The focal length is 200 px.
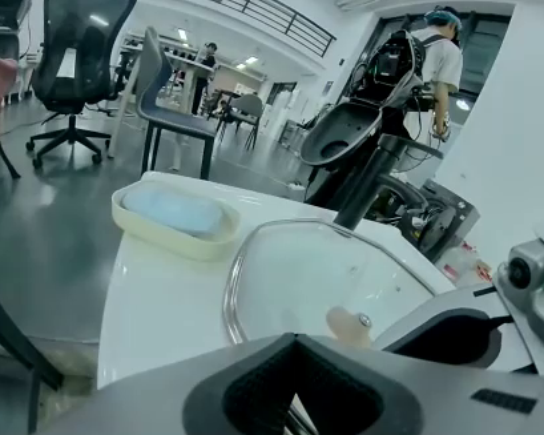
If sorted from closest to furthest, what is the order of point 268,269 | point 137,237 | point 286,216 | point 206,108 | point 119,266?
1. point 119,266
2. point 137,237
3. point 268,269
4. point 286,216
5. point 206,108

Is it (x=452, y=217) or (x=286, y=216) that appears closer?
(x=286, y=216)

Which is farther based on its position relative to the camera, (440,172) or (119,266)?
(440,172)

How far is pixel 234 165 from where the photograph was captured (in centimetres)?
212.1

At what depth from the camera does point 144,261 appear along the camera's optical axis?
0.13 meters

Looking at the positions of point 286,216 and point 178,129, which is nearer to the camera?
point 286,216

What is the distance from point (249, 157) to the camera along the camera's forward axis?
259.8cm

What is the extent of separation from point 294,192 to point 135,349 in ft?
7.03

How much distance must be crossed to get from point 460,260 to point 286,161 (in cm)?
279.0

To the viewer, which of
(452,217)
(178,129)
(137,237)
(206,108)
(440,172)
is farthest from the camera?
(206,108)

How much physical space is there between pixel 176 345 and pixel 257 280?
86 millimetres

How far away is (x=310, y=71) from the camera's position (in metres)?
4.35

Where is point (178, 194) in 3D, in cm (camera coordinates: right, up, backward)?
(-8.8, 2.2, -18.3)

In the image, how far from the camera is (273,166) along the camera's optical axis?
2.69 meters

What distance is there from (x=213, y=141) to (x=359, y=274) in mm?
995

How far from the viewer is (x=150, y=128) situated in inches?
32.96

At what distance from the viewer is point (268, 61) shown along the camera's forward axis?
4198mm

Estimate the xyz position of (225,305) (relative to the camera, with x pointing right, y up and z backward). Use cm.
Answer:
(-3.3, -5.9, -12.7)

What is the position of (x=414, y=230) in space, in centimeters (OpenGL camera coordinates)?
(145.5, -11.0, -176.1)

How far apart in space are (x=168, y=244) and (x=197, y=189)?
11.5 cm

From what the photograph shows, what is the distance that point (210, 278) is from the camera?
144 mm

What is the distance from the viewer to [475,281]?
118.7 centimetres

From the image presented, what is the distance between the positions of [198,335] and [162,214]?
0.10 meters
